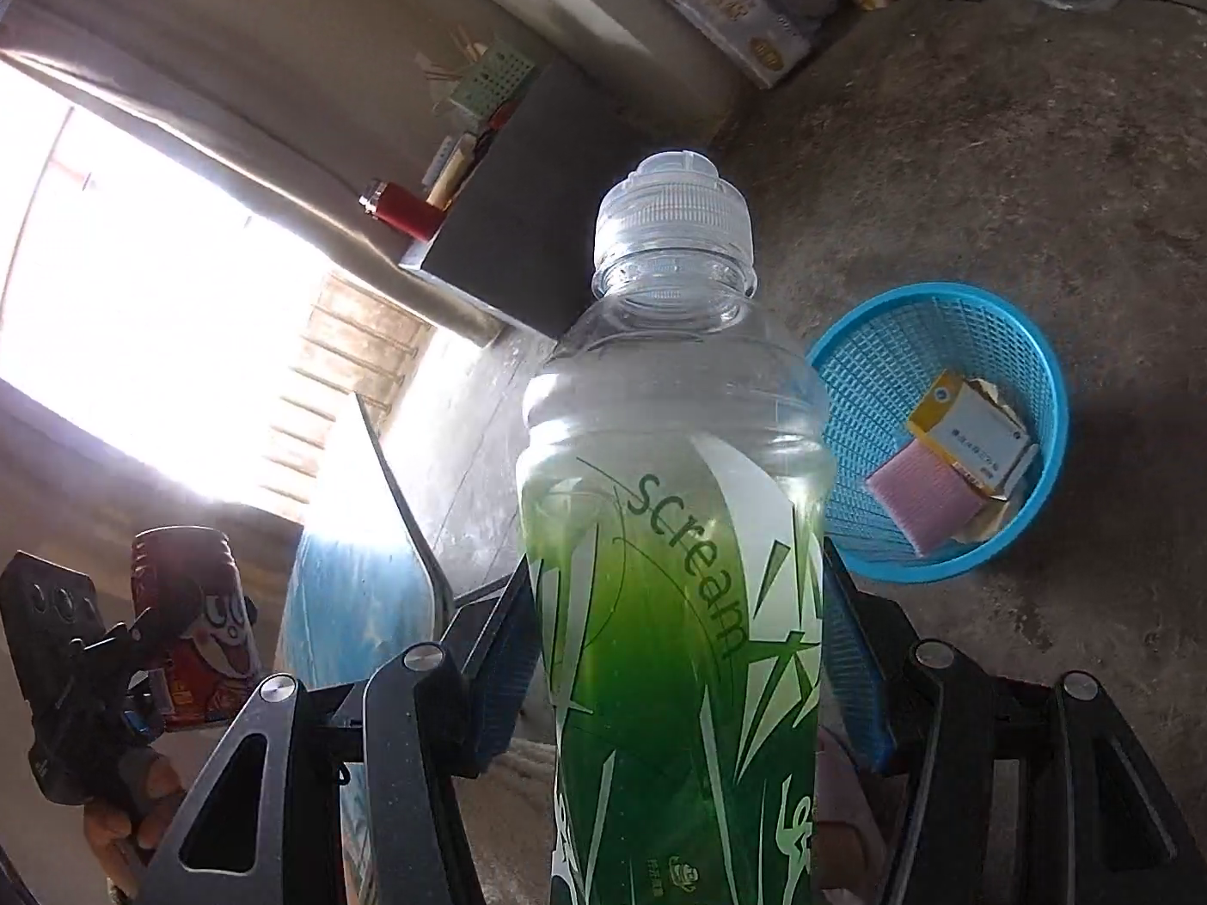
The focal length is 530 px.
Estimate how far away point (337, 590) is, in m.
0.410
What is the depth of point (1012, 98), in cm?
60.5
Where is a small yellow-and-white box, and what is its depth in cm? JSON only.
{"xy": [974, 434], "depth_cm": 44.2}
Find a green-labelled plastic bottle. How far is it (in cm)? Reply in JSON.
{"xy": [682, 589], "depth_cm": 8.0}
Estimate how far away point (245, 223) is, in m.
1.519
